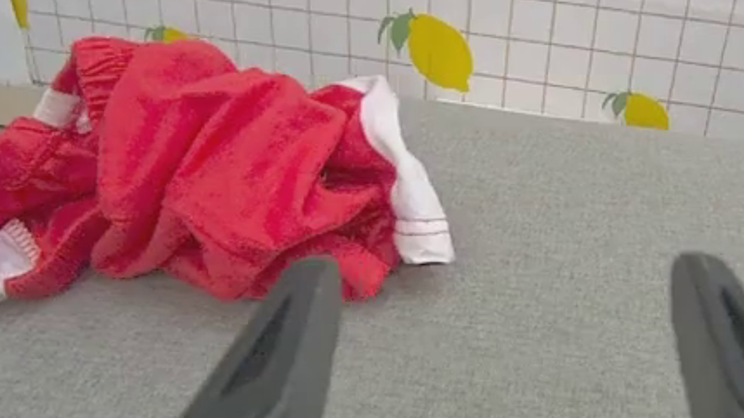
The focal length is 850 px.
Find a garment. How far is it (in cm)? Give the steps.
Pixel: (188, 170)
Opposite edges: (164, 44), (172, 275)
Span in pixels = sqrt((172 - 164)**2 + (275 - 44)**2) = 231 px
Real span ~ 9.1 cm
Distance = focal length * real span / span in pixels = 850 * 9.1 / 231 = 33.5 cm
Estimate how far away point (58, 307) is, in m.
0.329
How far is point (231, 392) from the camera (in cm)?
8.6
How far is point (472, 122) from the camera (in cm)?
49.2
